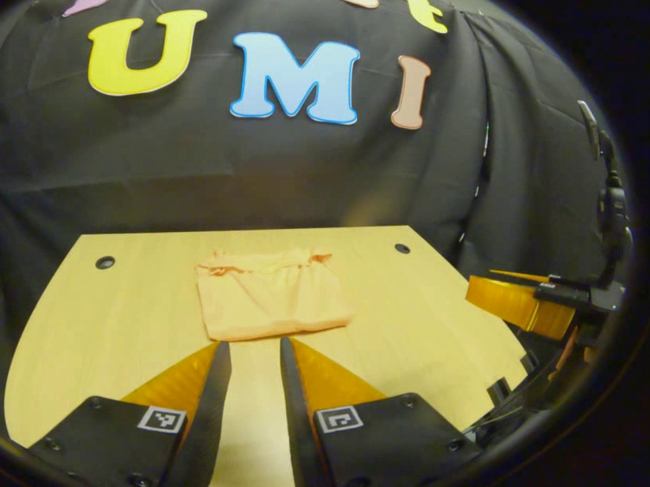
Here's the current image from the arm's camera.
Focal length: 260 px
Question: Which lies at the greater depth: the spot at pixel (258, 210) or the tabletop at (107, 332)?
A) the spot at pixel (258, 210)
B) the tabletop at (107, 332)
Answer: A

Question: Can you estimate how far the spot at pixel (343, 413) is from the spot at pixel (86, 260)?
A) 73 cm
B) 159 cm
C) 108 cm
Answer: A

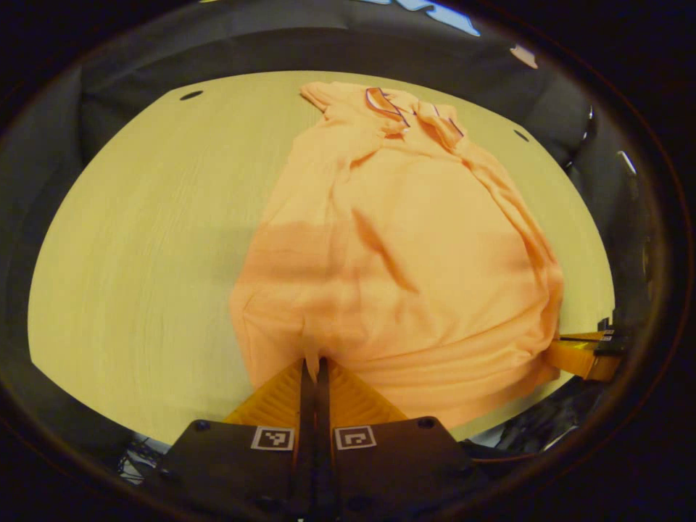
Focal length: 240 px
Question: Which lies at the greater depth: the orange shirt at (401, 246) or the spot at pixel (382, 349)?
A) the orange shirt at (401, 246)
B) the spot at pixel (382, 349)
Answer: A

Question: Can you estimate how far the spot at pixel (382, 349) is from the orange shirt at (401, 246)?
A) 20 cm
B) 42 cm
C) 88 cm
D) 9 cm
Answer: D

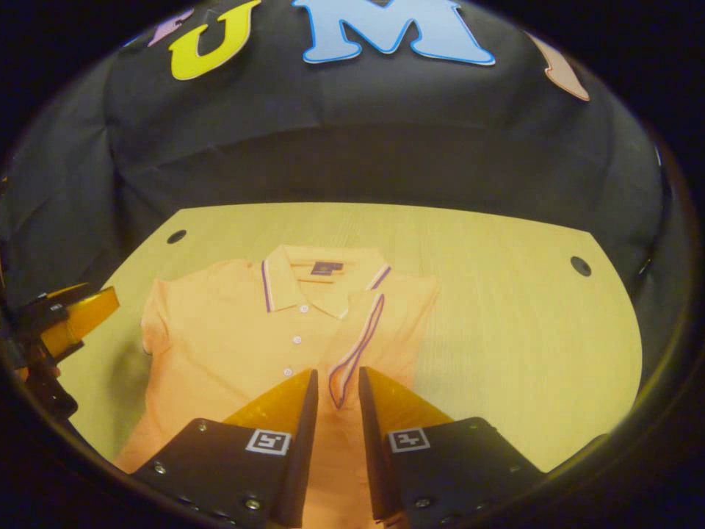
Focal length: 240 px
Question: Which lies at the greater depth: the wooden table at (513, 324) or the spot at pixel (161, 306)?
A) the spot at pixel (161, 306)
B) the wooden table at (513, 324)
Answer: A

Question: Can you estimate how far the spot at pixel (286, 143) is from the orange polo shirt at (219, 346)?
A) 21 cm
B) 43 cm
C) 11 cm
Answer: B

